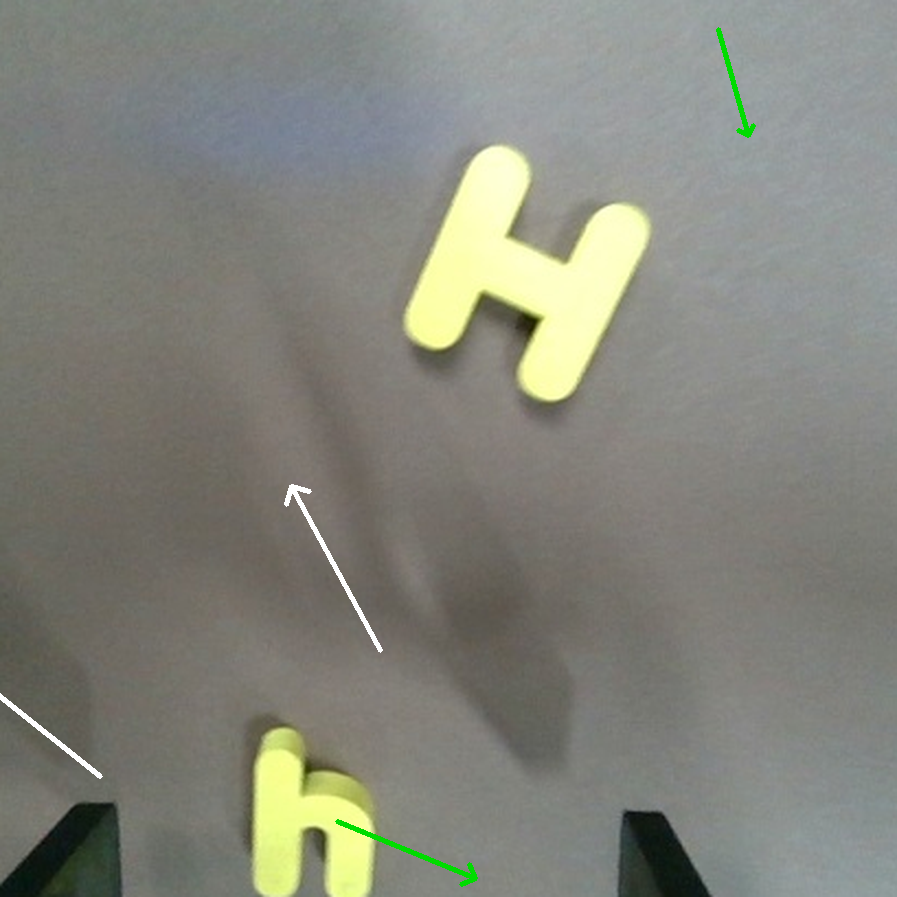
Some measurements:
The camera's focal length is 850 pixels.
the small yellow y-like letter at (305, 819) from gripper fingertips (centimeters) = 1.5
